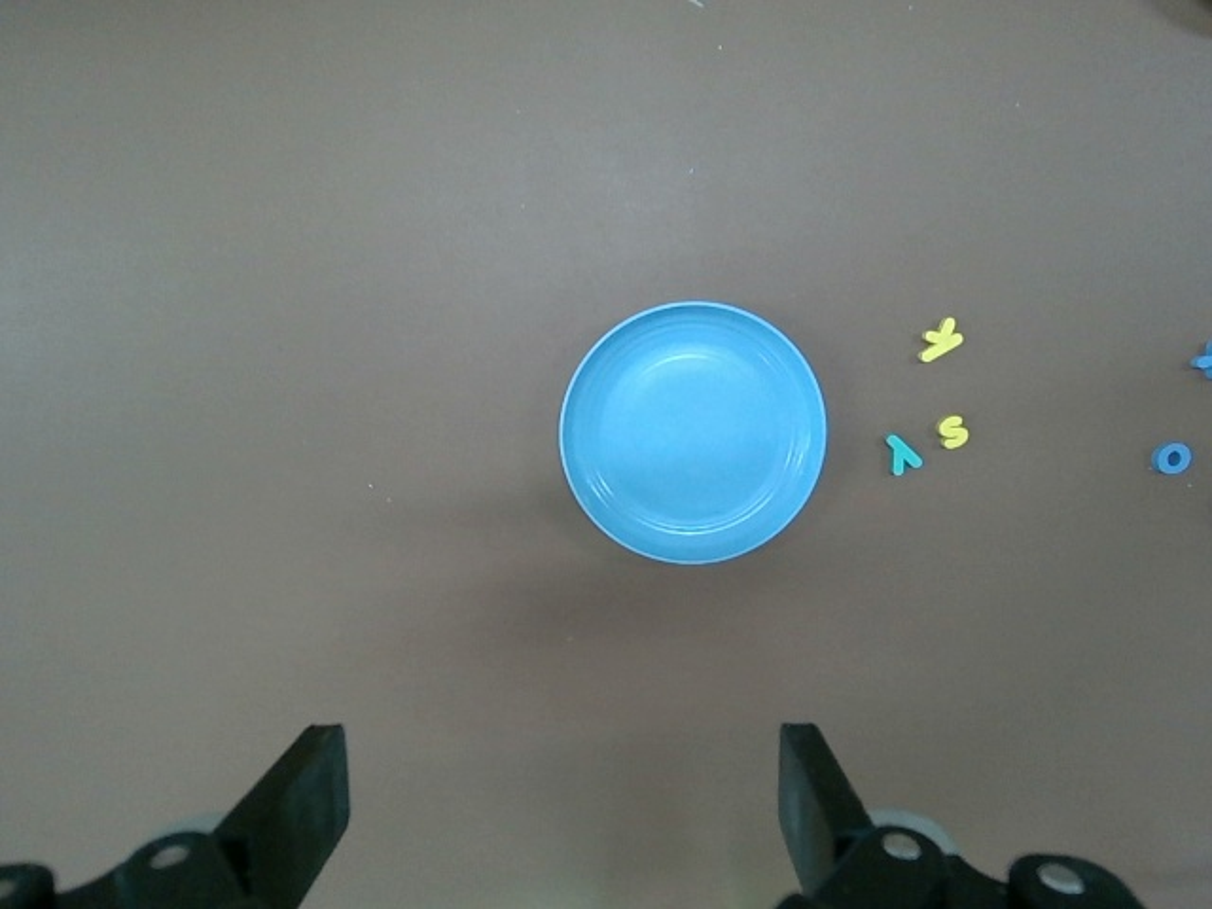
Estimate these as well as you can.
Q1. the blue plate seen at (692, 421), width
Use cm. Just the number.
A1. 19.6

Q2. How far off is the blue plate seen at (692, 421) from whoever took this picture (cm)? Just the number.
A2. 56.1

